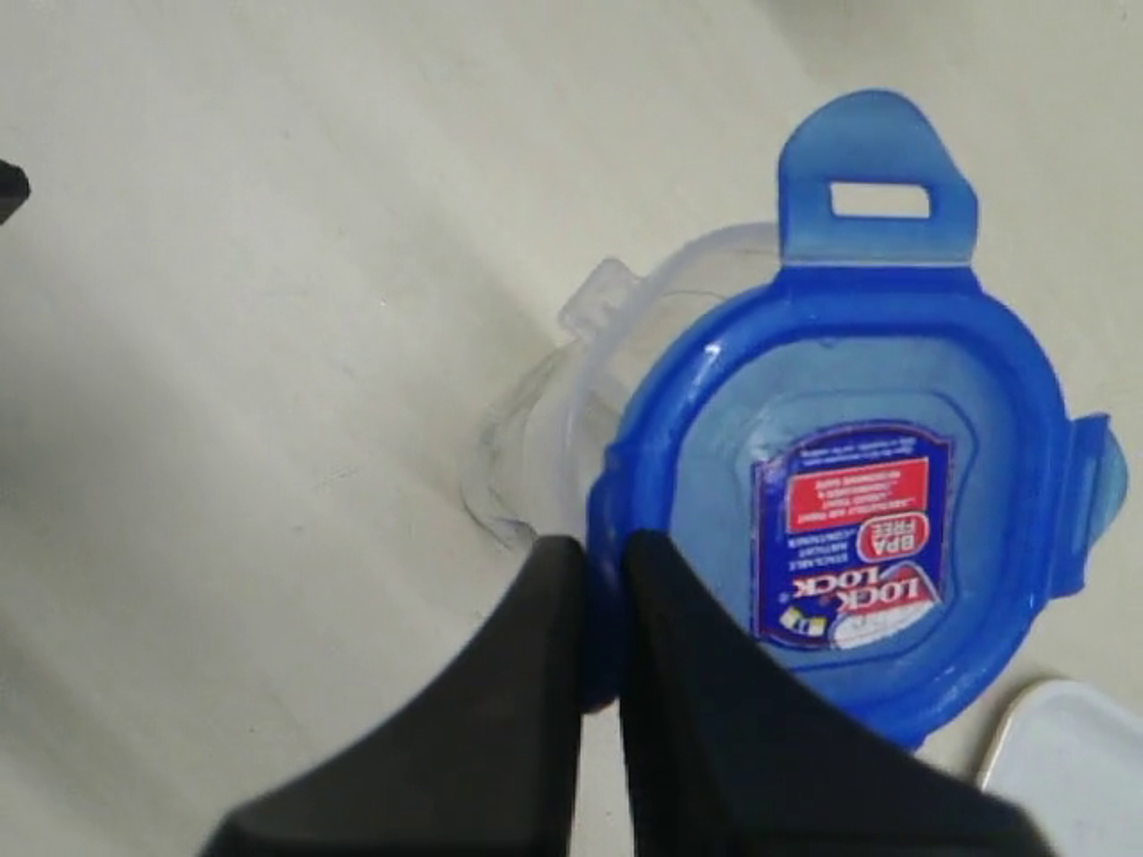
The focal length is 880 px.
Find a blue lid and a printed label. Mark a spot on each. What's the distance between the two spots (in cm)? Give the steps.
Blue lid: pixel (854, 447), depth ≈ 13.7 cm
Printed label: pixel (850, 509), depth ≈ 13.8 cm
Difference in the image plane ≈ 1.0 cm
Depth difference = 13.8 - 13.7 = 0.1 cm
Distance = √(difference in the image plane² + depth difference²) = √(1.0² + 0.1²) = 1.0 cm
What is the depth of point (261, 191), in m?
0.294
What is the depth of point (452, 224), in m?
0.312
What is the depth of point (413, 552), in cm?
30.1
